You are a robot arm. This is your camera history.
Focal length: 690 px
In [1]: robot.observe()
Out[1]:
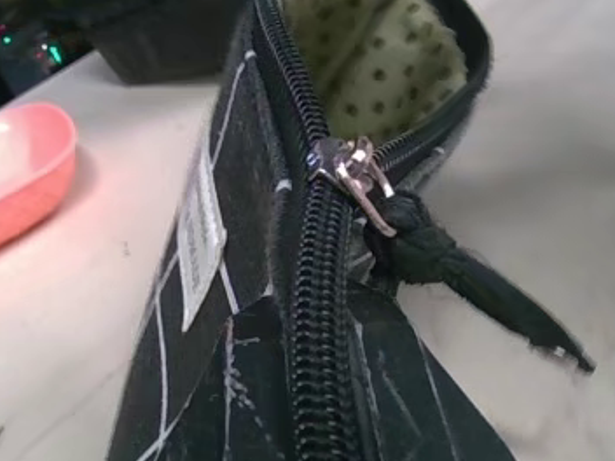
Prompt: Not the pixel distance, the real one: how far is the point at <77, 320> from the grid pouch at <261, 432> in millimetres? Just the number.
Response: 218

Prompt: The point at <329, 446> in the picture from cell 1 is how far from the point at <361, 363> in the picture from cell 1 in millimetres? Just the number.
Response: 11

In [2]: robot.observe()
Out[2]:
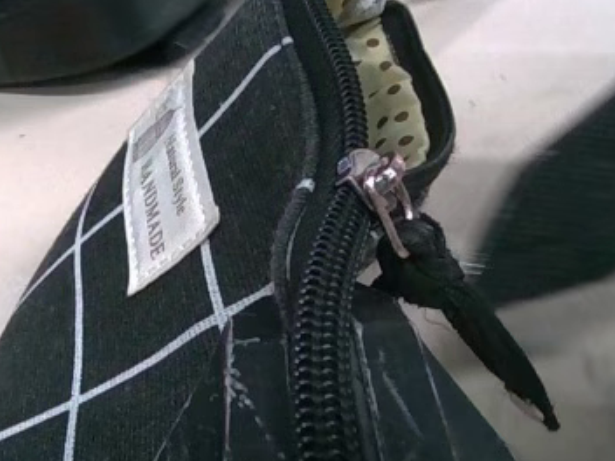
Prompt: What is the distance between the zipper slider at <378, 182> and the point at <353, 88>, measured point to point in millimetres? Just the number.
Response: 28

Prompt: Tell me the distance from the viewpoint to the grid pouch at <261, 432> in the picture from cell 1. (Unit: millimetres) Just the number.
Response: 64

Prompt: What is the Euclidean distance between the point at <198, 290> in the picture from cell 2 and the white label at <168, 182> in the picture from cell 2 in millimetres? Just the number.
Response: 38

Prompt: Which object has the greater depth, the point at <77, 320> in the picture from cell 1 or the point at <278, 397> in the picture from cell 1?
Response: point at <77, 320> in the picture from cell 1

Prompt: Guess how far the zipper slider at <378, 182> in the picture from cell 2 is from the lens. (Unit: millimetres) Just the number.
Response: 91

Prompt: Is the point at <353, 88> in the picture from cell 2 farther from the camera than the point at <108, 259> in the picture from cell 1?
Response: no

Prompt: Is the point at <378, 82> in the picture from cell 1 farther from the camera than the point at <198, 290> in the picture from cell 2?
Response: yes

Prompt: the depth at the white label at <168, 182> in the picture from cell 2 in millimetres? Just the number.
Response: 147

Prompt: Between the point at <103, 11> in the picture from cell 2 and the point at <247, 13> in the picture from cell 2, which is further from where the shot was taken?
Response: point at <103, 11> in the picture from cell 2

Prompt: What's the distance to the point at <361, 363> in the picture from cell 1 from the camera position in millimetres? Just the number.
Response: 71

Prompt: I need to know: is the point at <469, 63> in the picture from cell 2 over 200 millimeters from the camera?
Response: yes

